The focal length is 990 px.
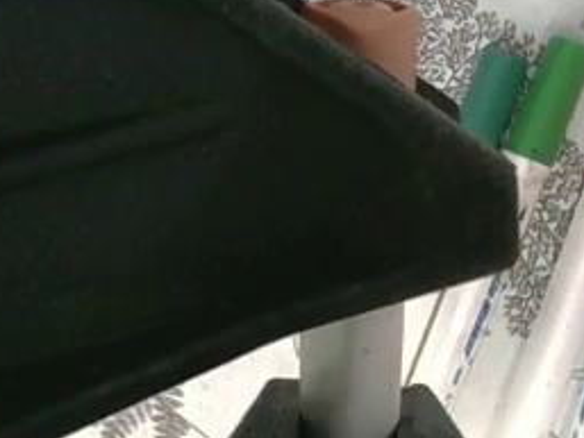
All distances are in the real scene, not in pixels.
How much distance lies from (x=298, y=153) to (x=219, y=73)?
0.01 metres

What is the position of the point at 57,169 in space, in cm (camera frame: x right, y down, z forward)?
(-2.0, -0.4, 8.6)

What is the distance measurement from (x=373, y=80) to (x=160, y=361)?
34 mm

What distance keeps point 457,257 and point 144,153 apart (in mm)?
36

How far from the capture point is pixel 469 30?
9.98 inches

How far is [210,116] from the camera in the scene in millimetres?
92

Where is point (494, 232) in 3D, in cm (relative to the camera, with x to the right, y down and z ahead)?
(2.2, 0.2, 10.6)

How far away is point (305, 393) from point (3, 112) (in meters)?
0.06

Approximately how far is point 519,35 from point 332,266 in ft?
0.54

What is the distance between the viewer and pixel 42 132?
88 millimetres

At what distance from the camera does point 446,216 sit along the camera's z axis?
10.3 cm

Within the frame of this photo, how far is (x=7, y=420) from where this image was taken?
8.8cm

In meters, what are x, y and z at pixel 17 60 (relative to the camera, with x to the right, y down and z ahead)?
(-0.023, -0.013, 0.085)

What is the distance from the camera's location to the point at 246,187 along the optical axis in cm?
9.5

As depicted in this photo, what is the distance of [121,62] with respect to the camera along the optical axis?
0.09 meters

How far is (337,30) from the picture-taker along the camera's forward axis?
10.3 centimetres

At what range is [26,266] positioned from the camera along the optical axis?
0.09 m
